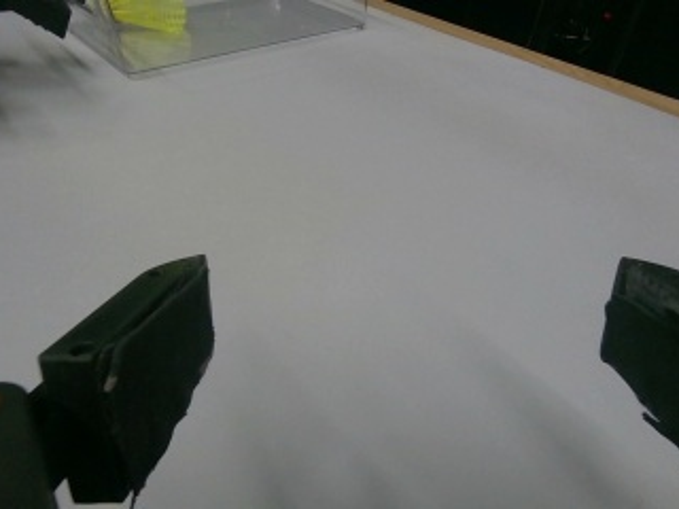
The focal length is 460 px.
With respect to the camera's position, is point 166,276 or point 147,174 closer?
point 166,276

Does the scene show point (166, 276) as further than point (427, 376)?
No

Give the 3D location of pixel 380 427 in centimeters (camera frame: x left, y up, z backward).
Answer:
(-1.4, -5.9, -15.6)

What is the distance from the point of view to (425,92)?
1.179 ft

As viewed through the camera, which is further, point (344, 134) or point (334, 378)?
point (344, 134)

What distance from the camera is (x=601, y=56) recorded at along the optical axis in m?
1.289

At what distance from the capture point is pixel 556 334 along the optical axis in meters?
0.185

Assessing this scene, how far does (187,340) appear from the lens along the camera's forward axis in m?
0.080

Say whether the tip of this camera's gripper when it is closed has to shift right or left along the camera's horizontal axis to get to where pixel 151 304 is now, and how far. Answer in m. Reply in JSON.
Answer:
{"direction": "left", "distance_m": 0.043}

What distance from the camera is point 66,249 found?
0.219m

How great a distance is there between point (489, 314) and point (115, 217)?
187 millimetres

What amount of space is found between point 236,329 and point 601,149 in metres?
0.263

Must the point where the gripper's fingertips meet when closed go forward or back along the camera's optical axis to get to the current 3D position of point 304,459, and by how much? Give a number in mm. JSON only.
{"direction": "forward", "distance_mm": 36}

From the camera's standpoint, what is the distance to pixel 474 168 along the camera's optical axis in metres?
0.277

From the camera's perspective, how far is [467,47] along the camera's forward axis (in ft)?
1.435

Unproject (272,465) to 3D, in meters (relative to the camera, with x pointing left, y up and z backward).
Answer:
(0.021, -0.067, -0.146)

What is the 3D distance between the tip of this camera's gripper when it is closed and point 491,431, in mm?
78

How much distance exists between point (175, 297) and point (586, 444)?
14.4 cm

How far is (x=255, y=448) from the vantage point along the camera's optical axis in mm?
150

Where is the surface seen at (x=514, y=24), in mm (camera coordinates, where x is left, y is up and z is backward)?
(-535, 702, -1375)

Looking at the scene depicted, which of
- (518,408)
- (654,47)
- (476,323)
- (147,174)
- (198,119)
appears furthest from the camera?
(654,47)

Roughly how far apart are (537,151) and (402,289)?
0.523 feet

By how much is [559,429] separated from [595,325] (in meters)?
0.055

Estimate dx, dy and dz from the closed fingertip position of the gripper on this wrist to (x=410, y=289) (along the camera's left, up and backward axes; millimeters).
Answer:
(-18, -9, -92)

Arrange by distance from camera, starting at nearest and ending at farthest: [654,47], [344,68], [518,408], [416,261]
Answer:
[518,408] < [416,261] < [344,68] < [654,47]

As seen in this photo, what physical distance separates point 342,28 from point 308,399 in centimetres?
41.7

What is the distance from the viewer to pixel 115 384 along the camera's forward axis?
62mm
